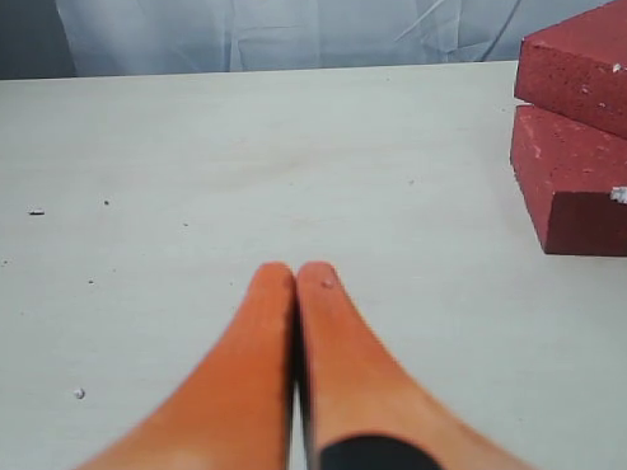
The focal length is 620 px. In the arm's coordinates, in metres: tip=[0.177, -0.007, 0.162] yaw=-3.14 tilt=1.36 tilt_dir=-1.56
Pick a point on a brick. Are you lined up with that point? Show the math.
Brick: at (613, 69)
Going straight down, the gripper lands: below the picture
Gap right in the picture ≈ 0.214 m
Gap up in the picture ≈ 0.305 m
Picture right, in the arm's axes = (cos(yaw), sin(yaw)) = (cos(-3.14), sin(-3.14)) = (-1.000, -0.002)
Picture up, in the arm's axes = (-sin(yaw), cos(yaw)) = (0.002, -1.000)
Move = gap right × picture right + gap up × picture up = 0.214 × (-1.000, -0.002) + 0.305 × (0.002, -1.000) = (-0.213, -0.305) m
New position = tip + move = (0.177, -0.007) + (-0.213, -0.305) = (-0.036, -0.312) m
Distance to move = √((-0.213)² + (-0.305)²) = 0.372 m
Lined up (within 0.02 m)? 0.372 ≥ 0.02, so no
